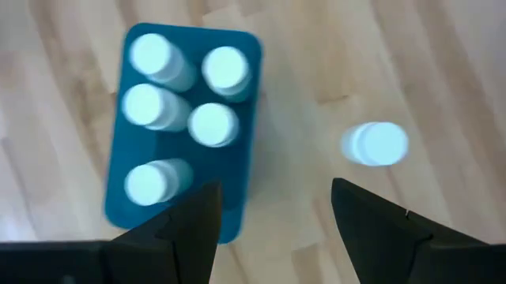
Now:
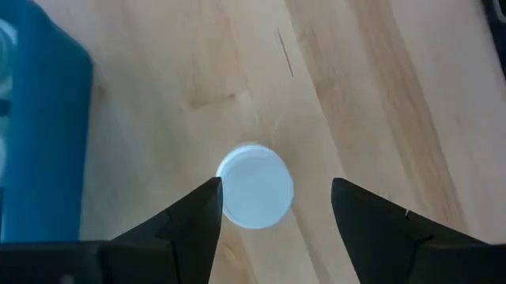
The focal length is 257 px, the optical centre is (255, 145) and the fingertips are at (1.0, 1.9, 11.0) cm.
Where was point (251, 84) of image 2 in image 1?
[359, 89]
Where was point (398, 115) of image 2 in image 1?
[466, 111]
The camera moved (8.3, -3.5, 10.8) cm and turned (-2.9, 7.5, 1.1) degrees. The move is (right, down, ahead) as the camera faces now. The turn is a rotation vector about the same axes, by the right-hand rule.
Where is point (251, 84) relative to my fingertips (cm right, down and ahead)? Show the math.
In image 1: (359, 89)
Lens distortion: small
Corrected for the turn = (359, 89) rotated by (2.9, -7.5, -1.1) degrees = (321, 76)
Shift in x = 321 − 251 = 70 px
Pixels from centre = 321 − 255 = 66 px
Depth = (focal length × move right − pixels from centre × move ahead) ÷ shift = (257 × 8.3 − 66 × 10.8) ÷ 70 = (2133.1 − 712.8) ÷ 70 = 1420.3 ÷ 70 = 20.3 cm
Right of the camera = (x − centre x) × depth ÷ focal length = (251 − 255) × 20.3 ÷ 257 = -0.3 cm
Down from the camera = (y − centre y) × depth ÷ focal length = (84 − 145) × 20.3 ÷ 257 = -4.8 cm
Offset = (right, down, depth) − fingertips = (-0.3, -4.8, 20.3) − (1.0, 1.9, 11.0) = (-1.3, -6.7, 9.3) cm
Between the fingers? no
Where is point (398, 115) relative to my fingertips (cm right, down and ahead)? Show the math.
In image 1: (466, 111)
Lens distortion: small
Corrected for the turn = (466, 111) rotated by (2.9, -7.5, -1.1) degrees = (416, 98)
Shift in x = 416 − 398 = 18 px
Pixels from centre = 416 − 255 = 161 px
Depth = (focal length × move right − pixels from centre × move ahead) ÷ shift = (257 × 8.3 − 161 × 10.8) ÷ 18 = (2133.1 − 1738.8) ÷ 18 = 394.3 ÷ 18 = 21.9 cm
Right of the camera ≈ 12.4 cm
Down from the camera ≈ -2.5 cm
Offset = (right, down, depth) − fingertips = (12.4, -2.5, 21.9) − (1.0, 1.9, 11.0) = (11.4, -4.4, 10.9) cm
Between the fingers? no
